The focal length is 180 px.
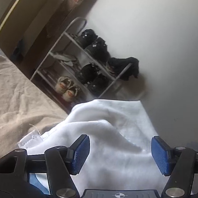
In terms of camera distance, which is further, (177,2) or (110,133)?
(177,2)

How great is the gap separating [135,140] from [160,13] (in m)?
1.127

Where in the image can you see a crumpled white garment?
(119, 131)

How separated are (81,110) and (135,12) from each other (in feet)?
3.731

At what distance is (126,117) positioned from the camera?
0.265m

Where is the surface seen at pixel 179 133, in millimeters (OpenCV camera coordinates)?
(614, 266, 1306)

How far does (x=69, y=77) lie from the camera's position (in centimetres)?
125.1

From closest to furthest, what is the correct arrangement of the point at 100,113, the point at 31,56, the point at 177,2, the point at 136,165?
the point at 136,165, the point at 100,113, the point at 177,2, the point at 31,56

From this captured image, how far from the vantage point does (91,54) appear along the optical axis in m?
1.050

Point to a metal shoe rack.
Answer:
(83,62)

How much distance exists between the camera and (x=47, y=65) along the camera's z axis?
1.240 m

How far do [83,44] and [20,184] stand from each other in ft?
3.407

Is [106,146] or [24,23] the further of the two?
[24,23]

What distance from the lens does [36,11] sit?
1.079 m

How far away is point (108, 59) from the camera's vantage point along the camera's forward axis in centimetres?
112.9

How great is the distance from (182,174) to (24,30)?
4.377 ft

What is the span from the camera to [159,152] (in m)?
0.114

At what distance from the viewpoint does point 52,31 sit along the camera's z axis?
3.868 ft

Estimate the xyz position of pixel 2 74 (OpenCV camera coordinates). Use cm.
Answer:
(-19.9, -4.7, 34.0)
